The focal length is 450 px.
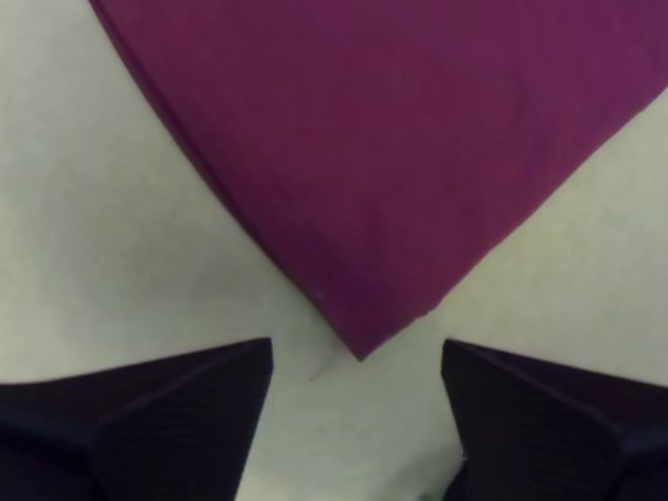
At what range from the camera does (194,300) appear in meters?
0.15

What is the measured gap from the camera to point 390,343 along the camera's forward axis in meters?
0.17

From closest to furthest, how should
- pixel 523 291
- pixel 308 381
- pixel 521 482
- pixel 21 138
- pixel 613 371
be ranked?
pixel 521 482 → pixel 21 138 → pixel 308 381 → pixel 523 291 → pixel 613 371

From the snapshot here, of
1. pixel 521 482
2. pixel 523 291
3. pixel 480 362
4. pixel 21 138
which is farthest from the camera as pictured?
pixel 523 291

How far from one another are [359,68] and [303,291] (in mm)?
83

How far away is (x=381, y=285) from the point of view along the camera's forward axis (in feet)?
0.54

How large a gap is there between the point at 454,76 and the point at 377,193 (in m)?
0.06

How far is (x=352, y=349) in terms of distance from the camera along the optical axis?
16.3 centimetres

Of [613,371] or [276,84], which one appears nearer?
[276,84]

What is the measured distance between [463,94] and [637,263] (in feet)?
0.48

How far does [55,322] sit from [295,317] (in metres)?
0.09

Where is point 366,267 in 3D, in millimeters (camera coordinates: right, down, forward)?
(12, 6, 161)

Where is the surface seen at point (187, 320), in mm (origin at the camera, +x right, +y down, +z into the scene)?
(-51, 24, 146)

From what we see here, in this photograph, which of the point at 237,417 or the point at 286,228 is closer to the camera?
the point at 237,417

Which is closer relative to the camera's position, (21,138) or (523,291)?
(21,138)

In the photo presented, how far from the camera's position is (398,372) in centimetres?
17.2

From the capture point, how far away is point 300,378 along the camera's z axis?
0.527 ft

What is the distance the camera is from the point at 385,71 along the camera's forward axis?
0.505 ft

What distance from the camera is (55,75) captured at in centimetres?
12.2

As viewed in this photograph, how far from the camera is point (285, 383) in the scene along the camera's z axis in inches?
6.27

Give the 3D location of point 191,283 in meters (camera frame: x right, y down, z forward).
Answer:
(-0.049, 0.011, 0.145)

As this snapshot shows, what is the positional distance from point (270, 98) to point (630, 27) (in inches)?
8.19

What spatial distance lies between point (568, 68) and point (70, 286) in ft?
0.75
